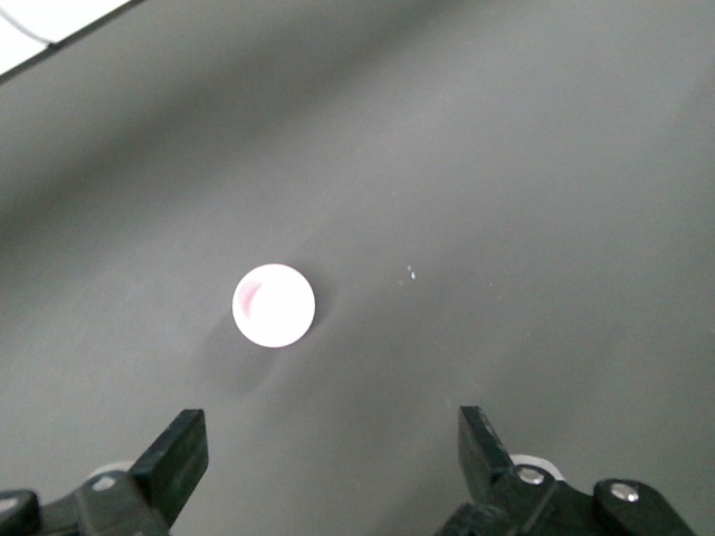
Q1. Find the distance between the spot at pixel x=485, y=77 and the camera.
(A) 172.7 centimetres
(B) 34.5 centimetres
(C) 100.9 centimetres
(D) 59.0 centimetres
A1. (D) 59.0 centimetres

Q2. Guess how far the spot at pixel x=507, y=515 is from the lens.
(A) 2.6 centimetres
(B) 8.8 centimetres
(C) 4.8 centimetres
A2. (B) 8.8 centimetres

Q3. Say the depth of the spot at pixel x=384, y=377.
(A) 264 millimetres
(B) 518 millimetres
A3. (B) 518 millimetres

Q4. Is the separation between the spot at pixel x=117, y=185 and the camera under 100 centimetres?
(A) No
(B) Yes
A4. (B) Yes

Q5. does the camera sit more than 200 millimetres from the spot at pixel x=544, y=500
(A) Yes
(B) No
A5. (B) No

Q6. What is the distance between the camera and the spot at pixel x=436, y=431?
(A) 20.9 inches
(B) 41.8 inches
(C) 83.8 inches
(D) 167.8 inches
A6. (A) 20.9 inches

